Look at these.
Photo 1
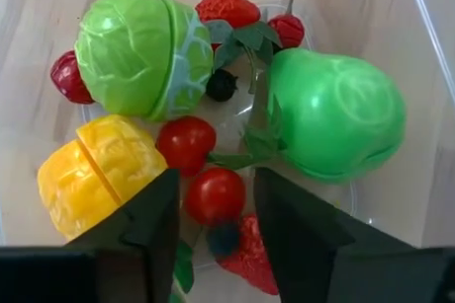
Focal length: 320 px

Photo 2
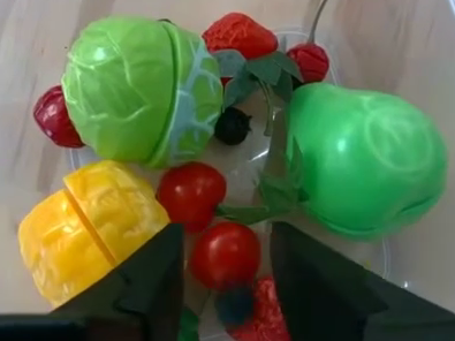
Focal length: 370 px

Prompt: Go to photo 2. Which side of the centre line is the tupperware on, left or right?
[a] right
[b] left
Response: [a]

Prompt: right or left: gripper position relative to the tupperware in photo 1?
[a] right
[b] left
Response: [b]

